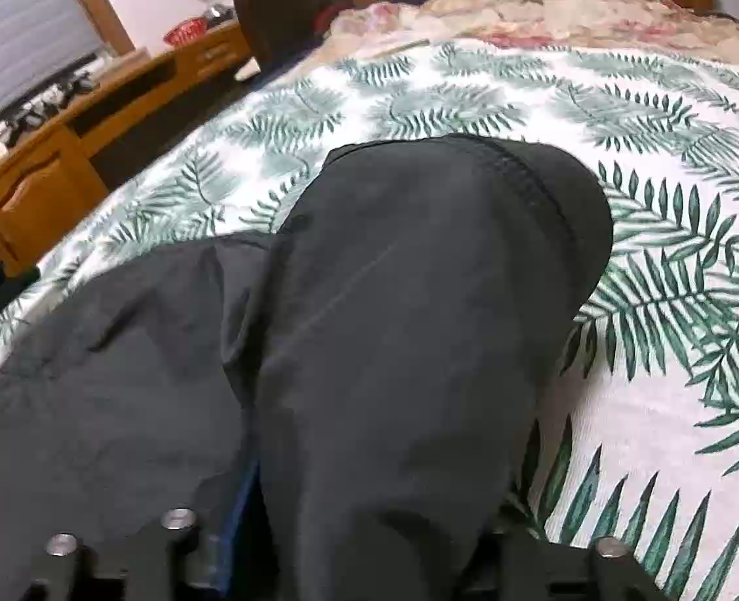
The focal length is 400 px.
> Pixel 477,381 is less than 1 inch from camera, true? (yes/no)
no
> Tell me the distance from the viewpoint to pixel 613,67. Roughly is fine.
Depth: 15 inches.
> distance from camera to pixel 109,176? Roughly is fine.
Estimated at 42 inches.
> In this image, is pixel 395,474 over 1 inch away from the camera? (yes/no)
yes
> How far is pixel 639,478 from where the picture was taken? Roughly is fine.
Pixel 639,478 sits about 4 inches away.
